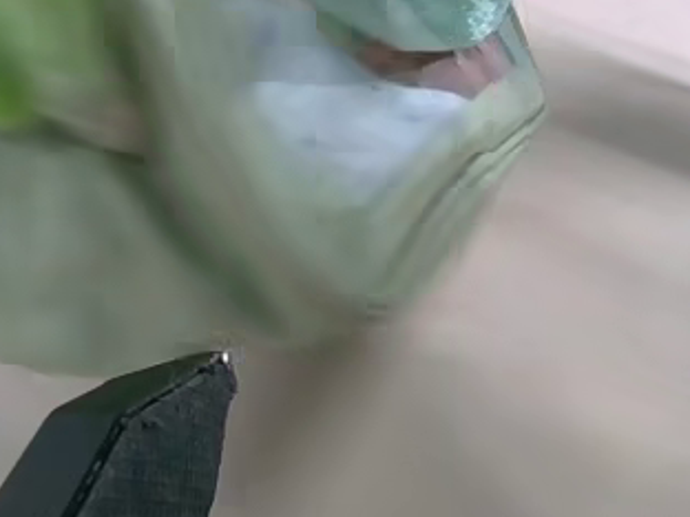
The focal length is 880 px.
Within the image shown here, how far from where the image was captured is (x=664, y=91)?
0.45m

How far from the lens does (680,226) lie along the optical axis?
362mm

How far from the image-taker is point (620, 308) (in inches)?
12.69

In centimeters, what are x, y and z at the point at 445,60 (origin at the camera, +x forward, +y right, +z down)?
(24.9, 2.9, -5.6)

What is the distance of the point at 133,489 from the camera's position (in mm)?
76

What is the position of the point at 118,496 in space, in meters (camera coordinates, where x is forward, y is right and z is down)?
(0.073, -0.018, 0.020)

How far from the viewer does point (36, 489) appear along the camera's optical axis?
71mm

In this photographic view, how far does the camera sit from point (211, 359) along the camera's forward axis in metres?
0.10

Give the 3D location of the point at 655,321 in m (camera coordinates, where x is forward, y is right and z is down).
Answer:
(0.317, 0.117, 0.023)

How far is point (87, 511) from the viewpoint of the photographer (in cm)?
6.8

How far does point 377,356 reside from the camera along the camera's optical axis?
11.85 inches

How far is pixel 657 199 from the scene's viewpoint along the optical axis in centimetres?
37.6
